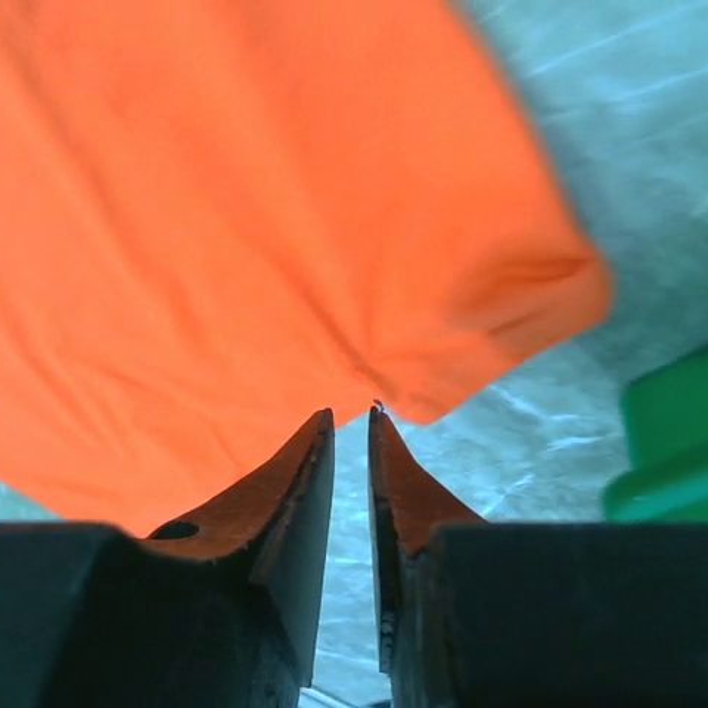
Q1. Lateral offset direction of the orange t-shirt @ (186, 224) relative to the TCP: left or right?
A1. left

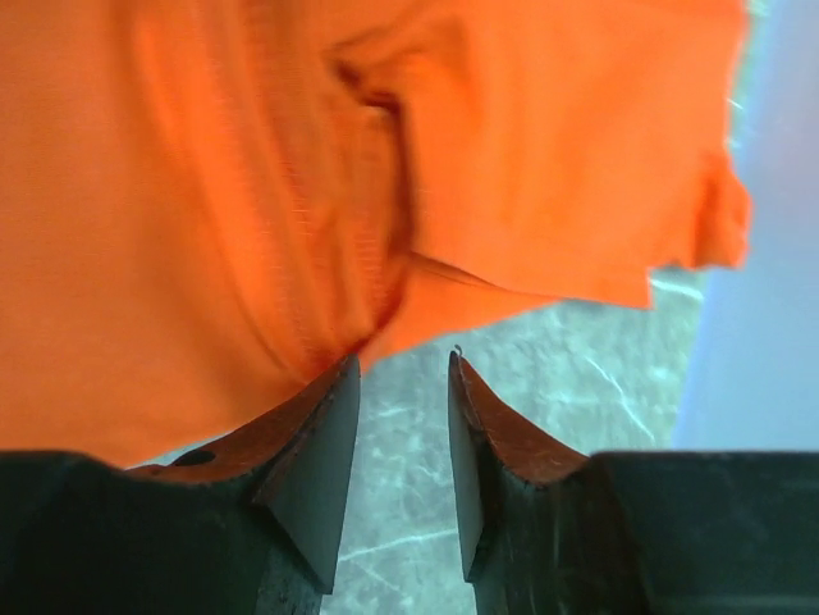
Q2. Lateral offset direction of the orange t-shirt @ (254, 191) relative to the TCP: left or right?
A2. left

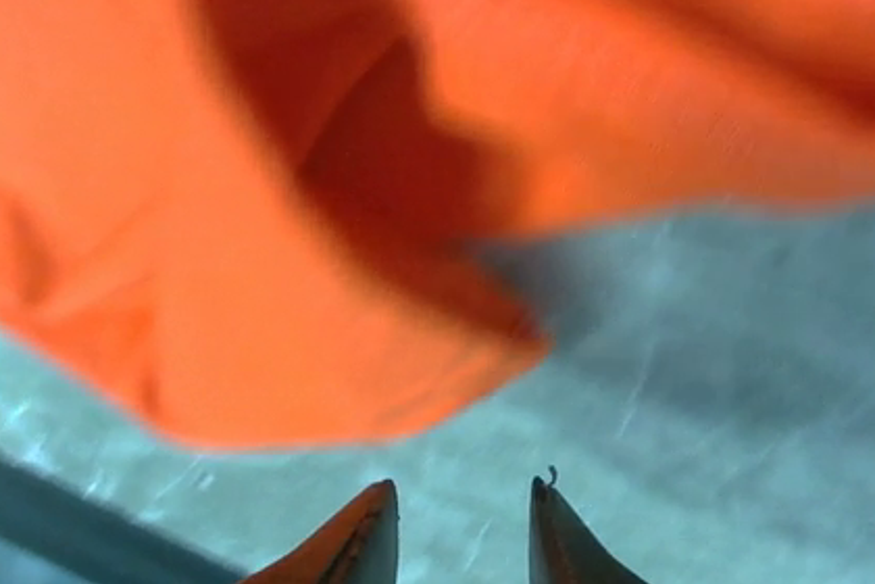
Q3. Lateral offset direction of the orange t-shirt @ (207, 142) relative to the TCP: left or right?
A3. left

